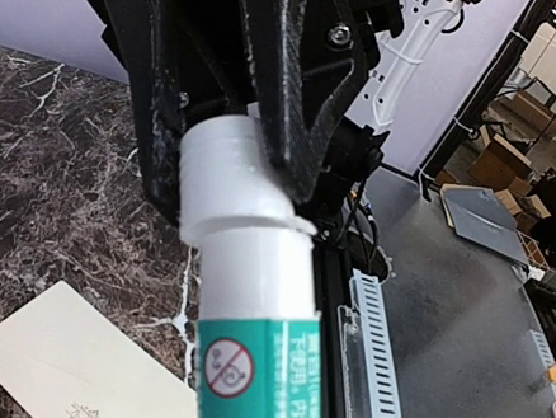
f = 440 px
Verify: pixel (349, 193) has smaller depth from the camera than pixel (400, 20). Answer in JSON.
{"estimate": false}
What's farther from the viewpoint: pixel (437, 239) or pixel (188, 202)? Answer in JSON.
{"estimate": "pixel (437, 239)"}
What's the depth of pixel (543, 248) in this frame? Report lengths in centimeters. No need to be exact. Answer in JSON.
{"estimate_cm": 310}
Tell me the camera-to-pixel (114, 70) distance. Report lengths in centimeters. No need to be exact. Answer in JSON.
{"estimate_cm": 71}
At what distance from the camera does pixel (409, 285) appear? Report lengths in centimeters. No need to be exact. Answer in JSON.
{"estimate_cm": 58}
